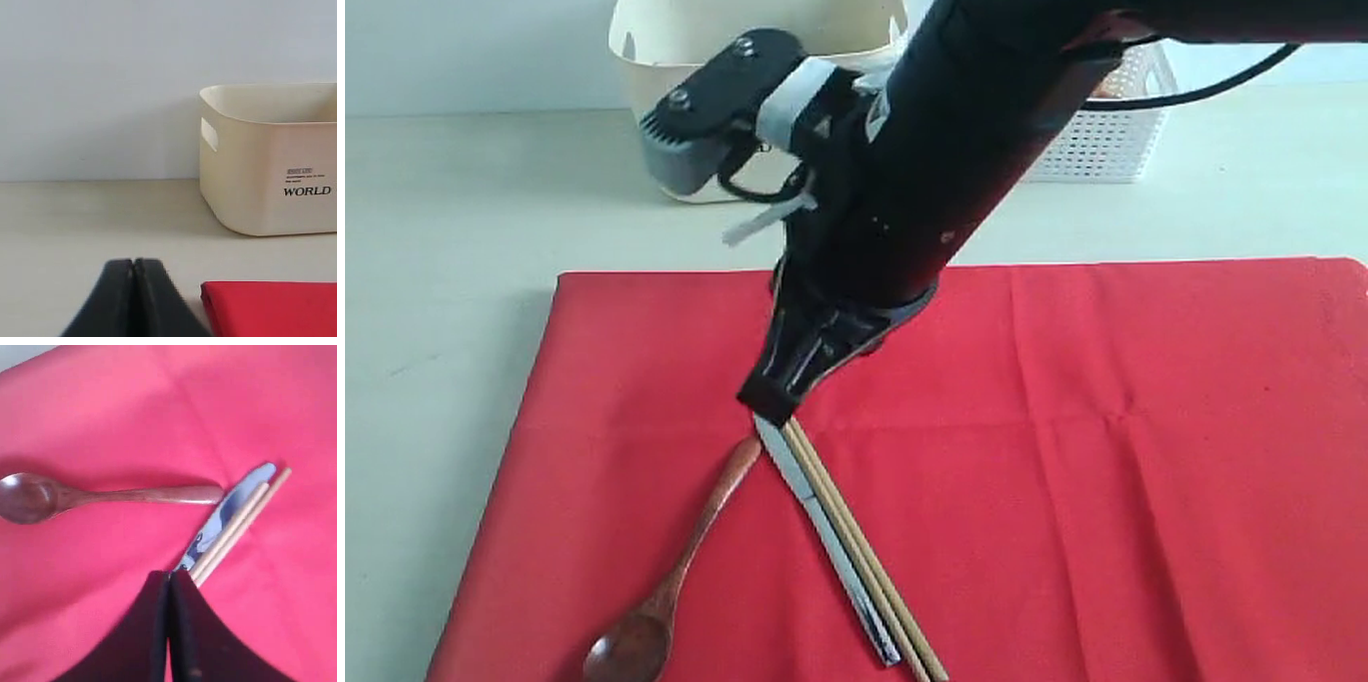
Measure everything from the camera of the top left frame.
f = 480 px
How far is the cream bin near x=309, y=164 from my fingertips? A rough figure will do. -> 0.45 m
